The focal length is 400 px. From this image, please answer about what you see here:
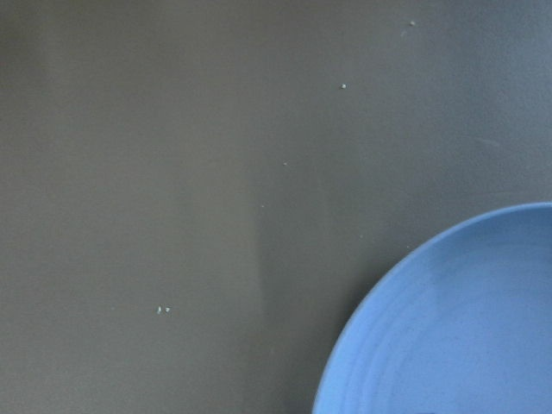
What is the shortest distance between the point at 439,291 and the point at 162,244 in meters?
0.140

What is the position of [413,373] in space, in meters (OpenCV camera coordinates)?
(0.070, 0.084, 0.204)

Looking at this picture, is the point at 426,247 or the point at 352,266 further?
the point at 352,266

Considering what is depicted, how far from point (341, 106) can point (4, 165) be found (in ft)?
0.546

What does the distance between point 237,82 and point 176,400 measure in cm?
16.0

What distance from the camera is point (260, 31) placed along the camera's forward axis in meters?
0.200

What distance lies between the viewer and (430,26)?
20.7 cm

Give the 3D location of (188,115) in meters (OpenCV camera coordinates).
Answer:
(-0.043, -0.046, 0.197)

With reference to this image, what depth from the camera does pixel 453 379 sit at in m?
0.206

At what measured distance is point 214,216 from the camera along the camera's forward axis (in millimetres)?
199

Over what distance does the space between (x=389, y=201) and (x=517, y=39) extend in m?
0.110

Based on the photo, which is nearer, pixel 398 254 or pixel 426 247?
pixel 426 247

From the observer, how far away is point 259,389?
0.201 metres

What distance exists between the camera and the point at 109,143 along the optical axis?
195 millimetres

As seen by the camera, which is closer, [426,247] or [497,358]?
[426,247]

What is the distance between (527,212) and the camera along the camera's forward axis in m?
0.188

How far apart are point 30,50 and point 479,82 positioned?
0.738 feet

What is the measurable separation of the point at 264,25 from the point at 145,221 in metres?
0.114

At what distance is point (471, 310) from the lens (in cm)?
20.6

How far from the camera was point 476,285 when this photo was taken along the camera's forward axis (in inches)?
8.07

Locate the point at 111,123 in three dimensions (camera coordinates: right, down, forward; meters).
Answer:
(-0.080, -0.042, 0.195)
